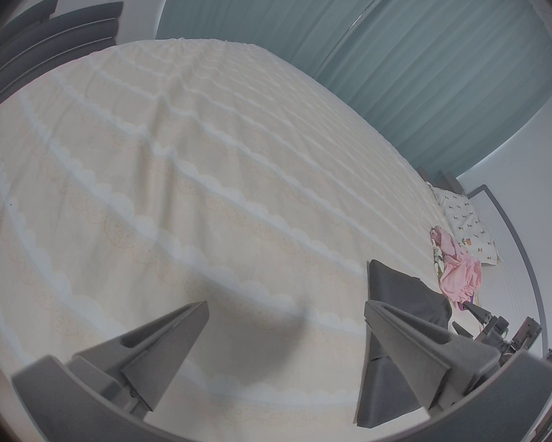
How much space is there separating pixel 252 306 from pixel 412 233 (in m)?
0.458

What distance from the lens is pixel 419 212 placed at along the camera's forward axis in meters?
0.522

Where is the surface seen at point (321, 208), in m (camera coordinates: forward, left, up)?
(0.233, -0.063, 0.017)

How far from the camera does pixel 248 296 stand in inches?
5.26

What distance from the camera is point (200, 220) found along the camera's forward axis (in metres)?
0.145

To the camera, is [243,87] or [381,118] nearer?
[243,87]

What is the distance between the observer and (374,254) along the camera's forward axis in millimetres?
245

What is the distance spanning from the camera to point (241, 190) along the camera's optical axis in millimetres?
182

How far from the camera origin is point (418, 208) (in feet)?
1.741

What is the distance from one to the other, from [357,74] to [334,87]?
0.207 m

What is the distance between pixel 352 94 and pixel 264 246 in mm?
1484

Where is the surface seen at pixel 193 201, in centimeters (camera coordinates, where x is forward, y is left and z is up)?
(15.0, 7.7, 1.8)

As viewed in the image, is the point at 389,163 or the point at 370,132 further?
the point at 370,132

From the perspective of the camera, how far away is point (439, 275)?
0.357 meters

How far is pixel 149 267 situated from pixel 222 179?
0.112 m

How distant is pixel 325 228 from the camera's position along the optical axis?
0.712 feet

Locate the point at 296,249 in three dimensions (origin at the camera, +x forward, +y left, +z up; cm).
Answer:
(18.0, -2.2, -3.1)

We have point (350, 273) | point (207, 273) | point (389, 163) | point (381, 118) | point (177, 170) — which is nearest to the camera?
point (207, 273)

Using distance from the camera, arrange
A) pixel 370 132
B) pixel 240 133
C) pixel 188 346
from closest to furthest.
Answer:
1. pixel 188 346
2. pixel 240 133
3. pixel 370 132

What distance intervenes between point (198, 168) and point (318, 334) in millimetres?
206

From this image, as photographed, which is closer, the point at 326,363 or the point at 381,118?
the point at 326,363

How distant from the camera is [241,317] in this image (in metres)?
0.122

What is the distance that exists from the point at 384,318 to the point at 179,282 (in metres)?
0.132
